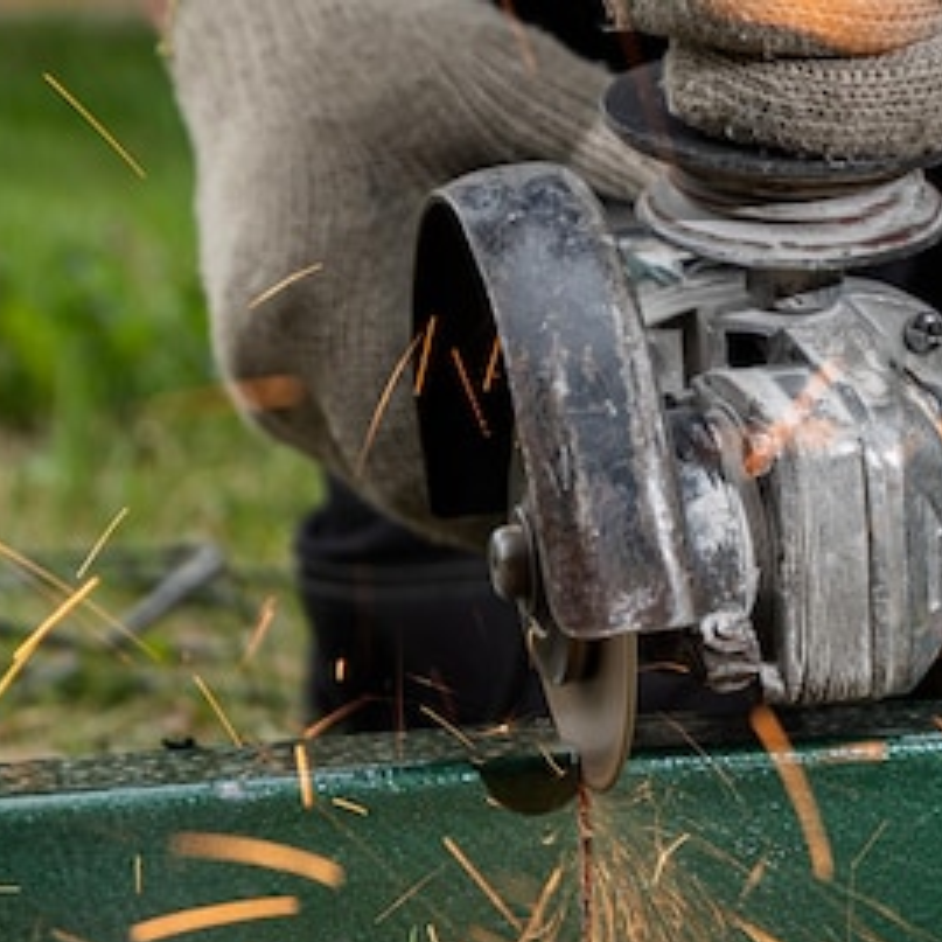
What is the longest measurement of the grinder cutting disc @ column 555, row 439? At its longest, the grinder cutting disc @ column 555, row 439 measures roughly 5.0 in.
What's the camera depth reading for the grinder cutting disc @ column 555, row 439? The range from the camera to the grinder cutting disc @ column 555, row 439 is 36.5 in.
